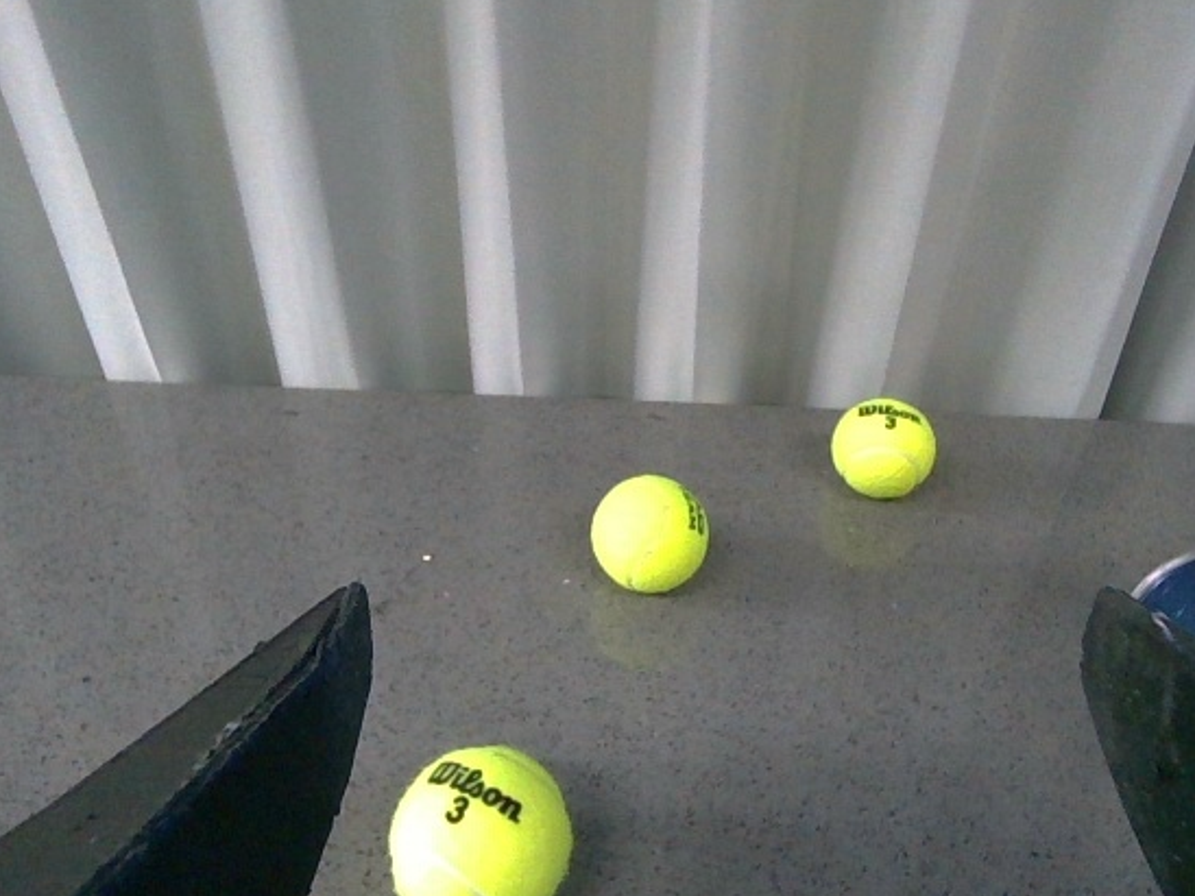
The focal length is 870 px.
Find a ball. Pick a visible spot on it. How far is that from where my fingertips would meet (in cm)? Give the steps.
Where the fingertips would meet: pixel (716, 623), depth ≈ 10.2 cm
Ball: pixel (478, 831), depth ≈ 30.4 cm
Forward = object depth − fingertip depth = 30.4 − 10.2 = 20.2 cm
Right of the fingertips ≈ -6.6 cm
Down from the fingertips ≈ 11.6 cm
Straight-line distance = √(forward² + right² + down²) = √(20.2² + (-6.6)² + 11.6²) = 24.2 cm
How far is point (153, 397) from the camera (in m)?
0.662
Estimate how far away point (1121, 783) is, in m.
0.092
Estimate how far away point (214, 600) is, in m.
0.479
